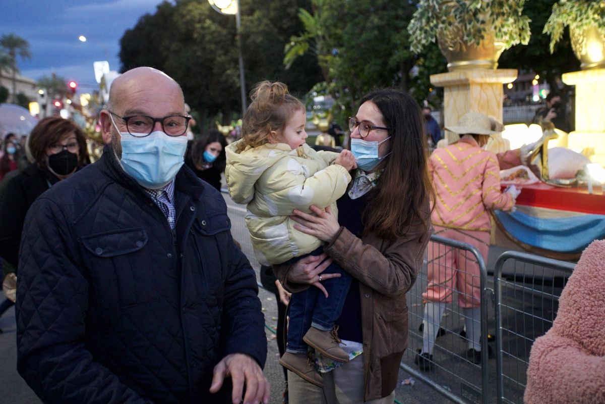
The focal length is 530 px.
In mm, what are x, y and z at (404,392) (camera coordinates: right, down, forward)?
(776, 1447, 4066)

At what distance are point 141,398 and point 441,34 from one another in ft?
23.2

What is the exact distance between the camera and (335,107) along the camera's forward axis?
2327cm

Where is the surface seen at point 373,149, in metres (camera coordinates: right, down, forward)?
(0.33, -0.24, 2.48)

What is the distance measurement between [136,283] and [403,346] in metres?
1.27

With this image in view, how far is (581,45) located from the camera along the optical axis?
7.73 m

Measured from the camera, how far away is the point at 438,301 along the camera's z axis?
3.83m

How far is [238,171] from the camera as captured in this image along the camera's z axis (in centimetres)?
233

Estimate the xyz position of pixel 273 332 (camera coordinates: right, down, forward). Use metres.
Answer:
(-0.29, 1.29, 5.32)

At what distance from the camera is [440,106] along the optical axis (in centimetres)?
2389

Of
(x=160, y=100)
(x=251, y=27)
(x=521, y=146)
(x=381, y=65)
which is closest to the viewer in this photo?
(x=160, y=100)

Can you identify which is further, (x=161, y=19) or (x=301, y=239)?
(x=161, y=19)

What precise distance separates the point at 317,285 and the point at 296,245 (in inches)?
7.7

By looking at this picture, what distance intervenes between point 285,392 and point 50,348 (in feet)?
7.55

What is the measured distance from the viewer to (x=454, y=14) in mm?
7230

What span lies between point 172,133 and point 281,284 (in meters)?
0.88

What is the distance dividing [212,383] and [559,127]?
2450cm

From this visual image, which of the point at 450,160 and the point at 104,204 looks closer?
the point at 104,204

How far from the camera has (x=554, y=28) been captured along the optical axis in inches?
313

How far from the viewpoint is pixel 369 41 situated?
21750 millimetres

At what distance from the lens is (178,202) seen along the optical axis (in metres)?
2.00

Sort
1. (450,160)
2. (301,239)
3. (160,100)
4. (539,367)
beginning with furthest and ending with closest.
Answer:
1. (450,160)
2. (301,239)
3. (160,100)
4. (539,367)
